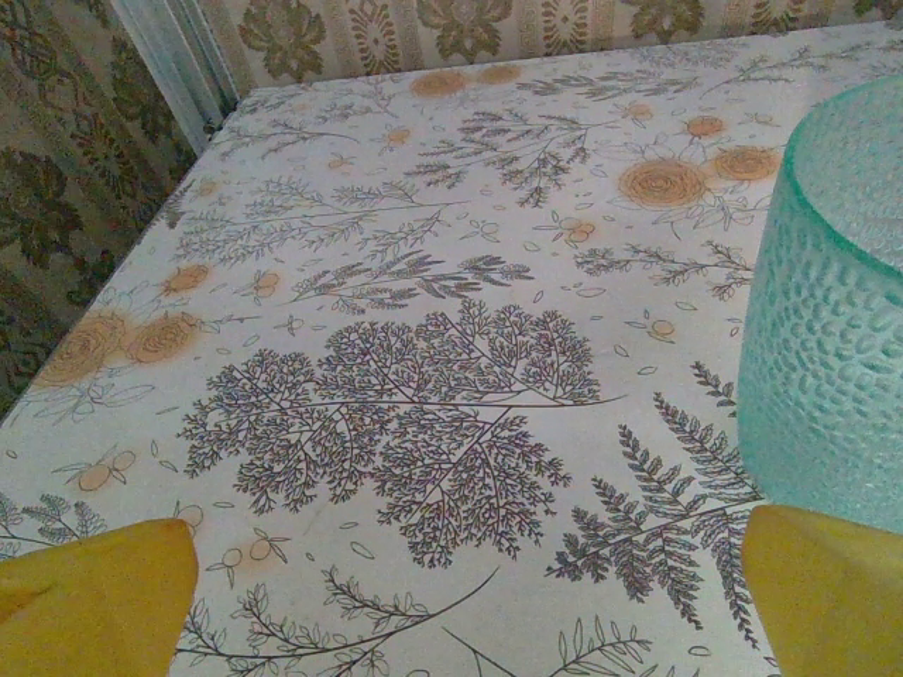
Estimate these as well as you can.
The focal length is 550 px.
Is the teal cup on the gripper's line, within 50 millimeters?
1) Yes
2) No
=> 2
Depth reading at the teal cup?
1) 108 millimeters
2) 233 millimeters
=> 1
